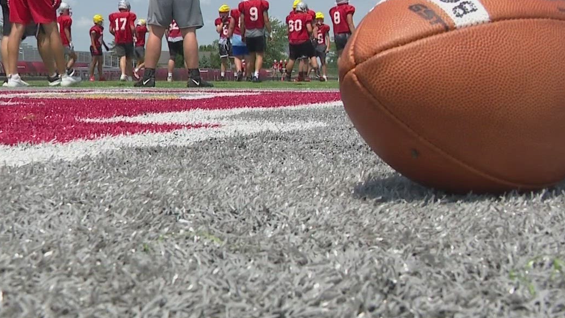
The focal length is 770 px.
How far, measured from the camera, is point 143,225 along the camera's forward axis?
1.82 m

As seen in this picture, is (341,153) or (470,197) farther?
(341,153)

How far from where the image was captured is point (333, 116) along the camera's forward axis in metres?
5.14

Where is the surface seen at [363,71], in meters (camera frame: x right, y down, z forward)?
(0.24, -0.26, 2.25)

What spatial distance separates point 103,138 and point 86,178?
3.82 feet

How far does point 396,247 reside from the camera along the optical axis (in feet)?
5.49

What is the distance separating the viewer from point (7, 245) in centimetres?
159

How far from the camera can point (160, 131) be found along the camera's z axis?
13.1ft

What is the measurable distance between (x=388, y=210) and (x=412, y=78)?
1.26ft

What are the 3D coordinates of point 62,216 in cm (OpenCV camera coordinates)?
(-52, 14, 183)

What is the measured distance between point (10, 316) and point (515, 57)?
149cm

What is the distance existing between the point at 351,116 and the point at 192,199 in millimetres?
624

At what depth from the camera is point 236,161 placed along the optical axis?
2.88 m

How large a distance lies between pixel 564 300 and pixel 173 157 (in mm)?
1822

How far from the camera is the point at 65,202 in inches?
78.8

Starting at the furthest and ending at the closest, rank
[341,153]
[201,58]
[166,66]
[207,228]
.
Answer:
[201,58]
[166,66]
[341,153]
[207,228]

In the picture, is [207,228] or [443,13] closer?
[207,228]

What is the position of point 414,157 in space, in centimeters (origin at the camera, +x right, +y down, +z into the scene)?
(38, 0, 225)

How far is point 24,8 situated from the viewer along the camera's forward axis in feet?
27.1

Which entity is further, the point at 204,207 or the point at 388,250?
the point at 204,207

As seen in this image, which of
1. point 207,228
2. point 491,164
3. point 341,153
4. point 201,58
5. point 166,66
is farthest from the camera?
point 201,58

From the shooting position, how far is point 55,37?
8779mm

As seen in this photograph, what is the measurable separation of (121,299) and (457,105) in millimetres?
1151
